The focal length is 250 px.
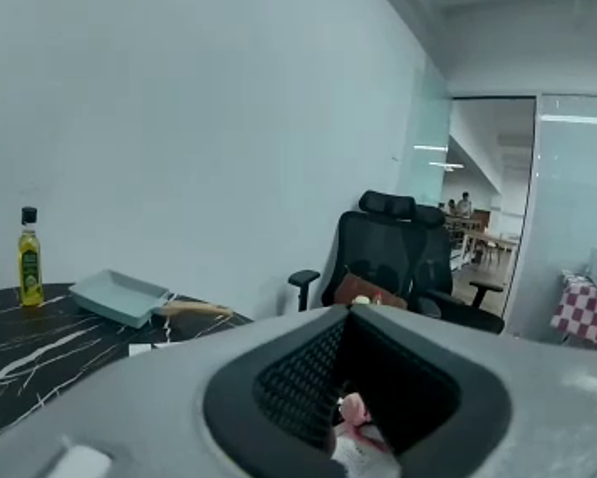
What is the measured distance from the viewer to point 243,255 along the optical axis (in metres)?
1.179

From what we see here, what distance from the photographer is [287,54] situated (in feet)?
3.217

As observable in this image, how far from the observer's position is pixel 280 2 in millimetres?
857

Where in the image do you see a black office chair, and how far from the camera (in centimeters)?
(383,250), 145.6 centimeters

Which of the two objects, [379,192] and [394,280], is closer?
[394,280]

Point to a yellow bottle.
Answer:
[31,260]

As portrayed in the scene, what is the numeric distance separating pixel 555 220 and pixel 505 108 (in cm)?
142.4

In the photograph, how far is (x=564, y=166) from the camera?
142.6cm

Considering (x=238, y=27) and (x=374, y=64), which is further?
(x=374, y=64)

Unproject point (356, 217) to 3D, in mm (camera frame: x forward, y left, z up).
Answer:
(1534, -353, 129)

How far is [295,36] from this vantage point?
3.167ft

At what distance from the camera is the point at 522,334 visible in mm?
1790

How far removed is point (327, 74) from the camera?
3.780 feet

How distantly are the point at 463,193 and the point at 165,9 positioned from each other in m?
4.032

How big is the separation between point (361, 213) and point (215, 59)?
1.157 meters

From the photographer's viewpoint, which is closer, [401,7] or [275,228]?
[275,228]

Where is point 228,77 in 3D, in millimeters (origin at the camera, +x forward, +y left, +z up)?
(875, 301, 615)

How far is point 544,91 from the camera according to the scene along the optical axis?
4.636ft

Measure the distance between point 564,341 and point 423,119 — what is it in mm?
2234

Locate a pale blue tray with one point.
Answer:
[124, 297]
